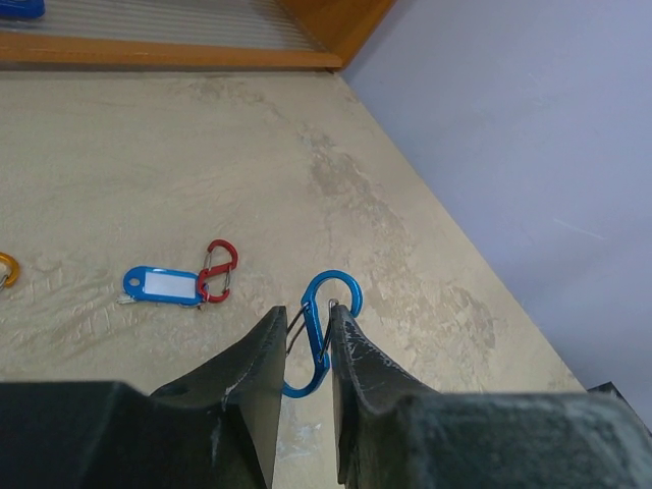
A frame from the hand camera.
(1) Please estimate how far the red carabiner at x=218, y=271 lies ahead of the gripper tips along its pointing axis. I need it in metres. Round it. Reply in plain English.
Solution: About 0.09 m, forward only.
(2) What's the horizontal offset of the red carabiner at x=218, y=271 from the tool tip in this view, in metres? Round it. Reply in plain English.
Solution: Looks like 0.07 m to the left.
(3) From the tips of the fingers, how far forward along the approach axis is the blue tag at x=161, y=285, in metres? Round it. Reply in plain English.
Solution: The blue tag at x=161, y=285: 0.06 m.
